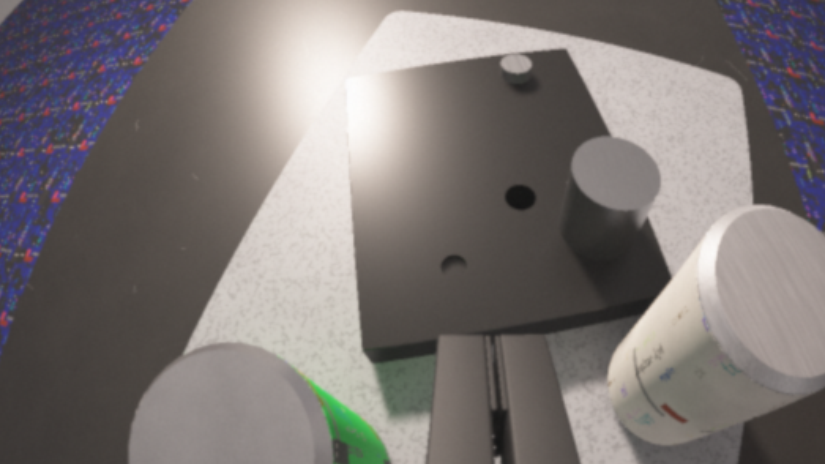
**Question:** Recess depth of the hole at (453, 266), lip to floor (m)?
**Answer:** ~0.003 m

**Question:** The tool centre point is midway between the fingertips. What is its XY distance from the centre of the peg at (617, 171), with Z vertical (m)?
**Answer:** ~0.124 m

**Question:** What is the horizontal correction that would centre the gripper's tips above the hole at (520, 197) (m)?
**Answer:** ~0.127 m

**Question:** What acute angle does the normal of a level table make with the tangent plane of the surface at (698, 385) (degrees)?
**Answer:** ~0 degrees

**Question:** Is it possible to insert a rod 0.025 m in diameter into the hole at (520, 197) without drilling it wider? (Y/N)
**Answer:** N

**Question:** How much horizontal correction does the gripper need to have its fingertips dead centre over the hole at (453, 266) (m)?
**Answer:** ~0.085 m

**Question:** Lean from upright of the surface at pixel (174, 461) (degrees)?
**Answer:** ~90 degrees

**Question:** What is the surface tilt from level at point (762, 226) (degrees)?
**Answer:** ~0 degrees

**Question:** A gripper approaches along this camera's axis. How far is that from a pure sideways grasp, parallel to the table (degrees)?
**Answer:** ~58 degrees

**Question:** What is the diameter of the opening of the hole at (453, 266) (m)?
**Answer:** ~0.013 m

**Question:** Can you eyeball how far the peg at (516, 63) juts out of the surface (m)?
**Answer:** ~0.010 m

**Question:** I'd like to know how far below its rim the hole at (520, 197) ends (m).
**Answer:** ~0.019 m

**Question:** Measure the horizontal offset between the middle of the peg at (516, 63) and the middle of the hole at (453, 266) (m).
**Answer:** ~0.153 m

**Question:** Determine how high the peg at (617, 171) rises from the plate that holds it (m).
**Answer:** ~0.047 m

